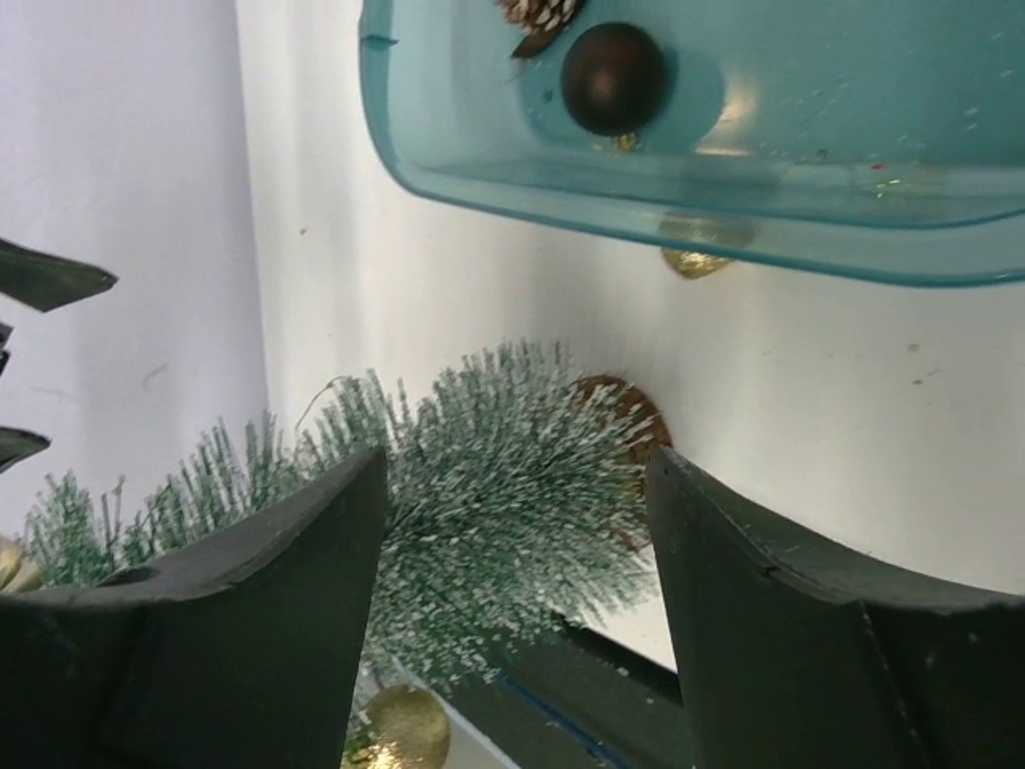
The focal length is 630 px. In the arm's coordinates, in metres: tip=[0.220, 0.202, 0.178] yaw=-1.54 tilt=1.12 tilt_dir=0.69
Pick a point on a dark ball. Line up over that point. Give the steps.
Dark ball: pixel (614, 68)
Going straight down, the gripper lands at: (831, 403)
Error right in the image ≈ -0.073 m
Error up in the image ≈ 0.138 m
Image right, in the arm's axes = (cos(yaw), sin(yaw)) = (cos(-1.54), sin(-1.54)) = (0.031, -1.000)
Image up, in the arm's axes = (-sin(yaw), cos(yaw)) = (1.000, 0.031)
Move = error right * image right + error up * image up = -0.073 * (0.031, -1.000) + 0.138 * (1.000, 0.031) = (0.136, 0.077) m
Target = tip + move = (0.220, 0.202) + (0.136, 0.077) = (0.356, 0.279) m
Length of the move = sqrt(0.136^2 + 0.077^2) = 0.156 m
Lined up already (within 0.02 m)? 0.156 >= 0.02, so no
